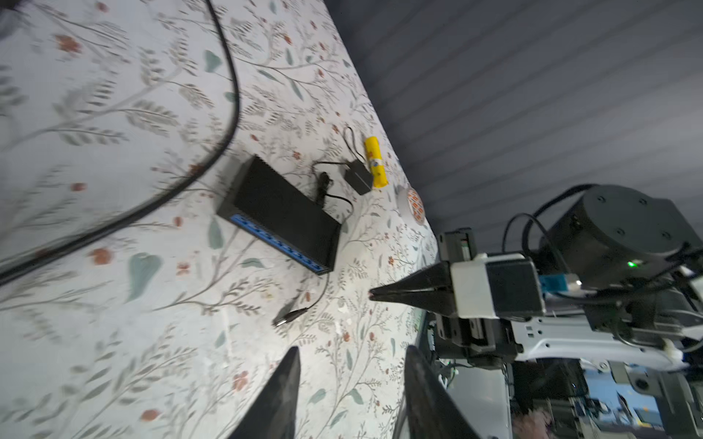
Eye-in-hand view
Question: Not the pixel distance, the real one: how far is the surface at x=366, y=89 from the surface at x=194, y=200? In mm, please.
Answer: About 540 mm

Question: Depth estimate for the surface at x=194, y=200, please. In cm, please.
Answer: About 22.5 cm

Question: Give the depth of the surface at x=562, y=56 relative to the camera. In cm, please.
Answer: About 46.3 cm

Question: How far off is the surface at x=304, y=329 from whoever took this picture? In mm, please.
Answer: About 278 mm

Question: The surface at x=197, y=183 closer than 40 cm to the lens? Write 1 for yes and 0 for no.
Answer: 1

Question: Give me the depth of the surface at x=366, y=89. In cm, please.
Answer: About 63.7 cm

